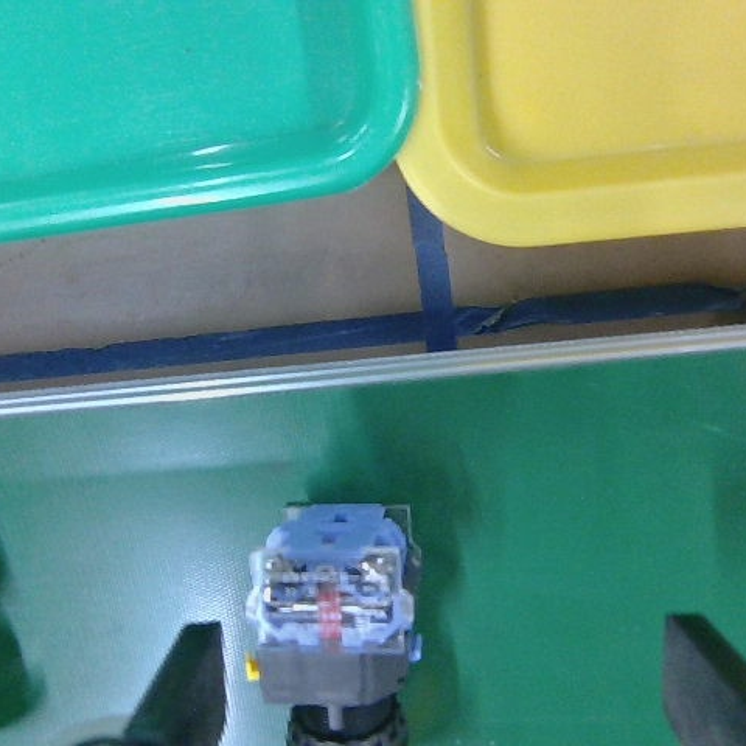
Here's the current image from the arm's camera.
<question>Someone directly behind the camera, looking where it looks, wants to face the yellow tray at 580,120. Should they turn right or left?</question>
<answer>Right.</answer>
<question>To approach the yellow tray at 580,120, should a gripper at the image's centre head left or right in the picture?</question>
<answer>Right.</answer>
